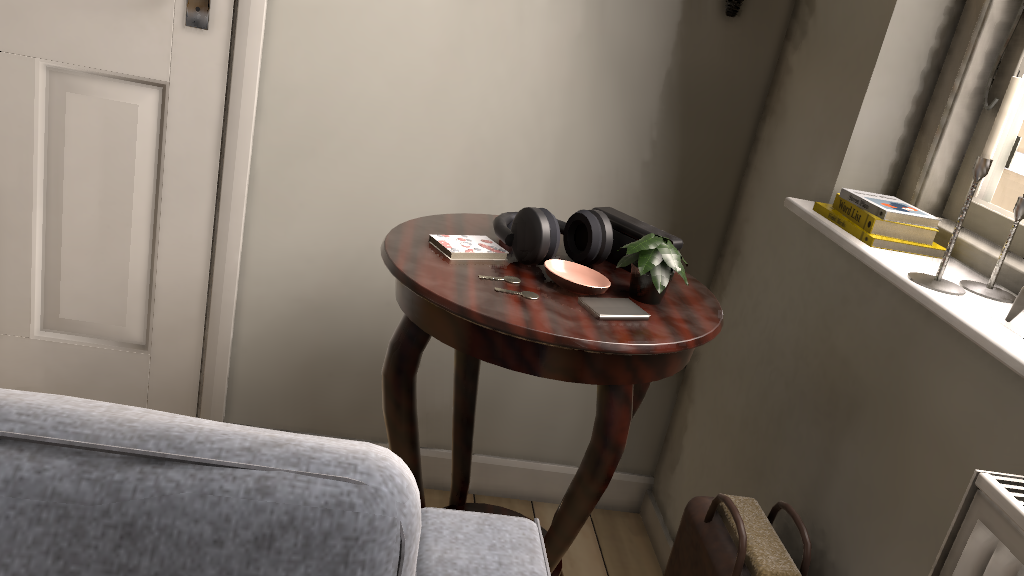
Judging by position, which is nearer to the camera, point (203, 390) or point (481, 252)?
point (481, 252)

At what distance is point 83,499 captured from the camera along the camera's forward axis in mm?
546

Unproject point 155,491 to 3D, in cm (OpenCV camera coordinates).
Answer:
(-22.3, 12.8, 55.5)

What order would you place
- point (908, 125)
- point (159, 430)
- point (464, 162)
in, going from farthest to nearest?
point (464, 162) > point (908, 125) > point (159, 430)

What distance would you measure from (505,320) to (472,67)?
771mm

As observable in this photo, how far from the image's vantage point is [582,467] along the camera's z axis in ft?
4.103

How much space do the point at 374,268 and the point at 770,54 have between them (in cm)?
91.8

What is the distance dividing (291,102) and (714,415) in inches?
41.52

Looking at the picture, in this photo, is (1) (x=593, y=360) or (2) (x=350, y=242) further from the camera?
(2) (x=350, y=242)

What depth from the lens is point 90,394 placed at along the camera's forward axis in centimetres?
190.5

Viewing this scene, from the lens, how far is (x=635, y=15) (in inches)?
67.90

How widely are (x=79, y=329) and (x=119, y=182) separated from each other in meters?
0.341

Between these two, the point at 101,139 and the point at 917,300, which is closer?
the point at 917,300

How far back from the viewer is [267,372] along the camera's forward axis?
1923mm

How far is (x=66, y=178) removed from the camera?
1739mm

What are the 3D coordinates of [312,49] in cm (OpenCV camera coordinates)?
(-38.1, -45.5, 169.0)

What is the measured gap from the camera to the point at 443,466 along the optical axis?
2.035m

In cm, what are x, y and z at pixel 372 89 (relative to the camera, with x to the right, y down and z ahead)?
(-27.2, -38.7, 172.8)

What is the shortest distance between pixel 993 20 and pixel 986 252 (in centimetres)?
36.5

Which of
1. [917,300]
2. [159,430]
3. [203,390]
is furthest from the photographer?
[203,390]

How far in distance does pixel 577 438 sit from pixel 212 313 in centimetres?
85.9

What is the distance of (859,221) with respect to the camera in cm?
133.6

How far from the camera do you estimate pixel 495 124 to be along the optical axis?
1776mm
